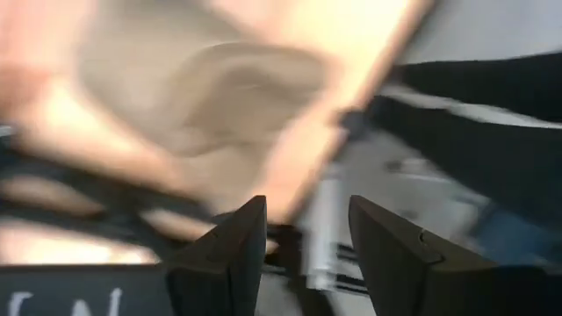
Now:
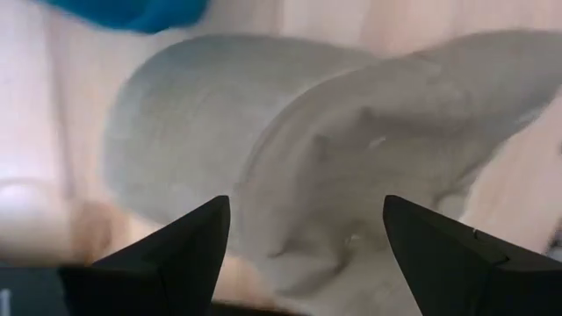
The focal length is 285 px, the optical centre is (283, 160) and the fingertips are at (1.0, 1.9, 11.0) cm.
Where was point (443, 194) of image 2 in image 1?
[272, 128]
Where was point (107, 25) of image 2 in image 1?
out of view
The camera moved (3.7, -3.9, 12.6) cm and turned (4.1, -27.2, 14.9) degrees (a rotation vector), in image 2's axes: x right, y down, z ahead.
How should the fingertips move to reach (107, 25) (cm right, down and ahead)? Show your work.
Match in image 1: out of view, so can't triangulate
Depth by eye ≈ 10.9 cm
Right of the camera = (x - centre x) · depth / focal length = (107 - 283) · 10.9 / 285 = -6.7 cm
Down from the camera = (y - centre y) · depth / focal length = (25 - 160) · 10.9 / 285 = -5.2 cm
Offset = (right, down, depth) - fingertips = (-6.7, -5.2, 10.9) - (1.0, 1.9, 11.0) = (-7.7, -7.1, -0.1) cm
If I closed now, would that point be between the fingertips? no
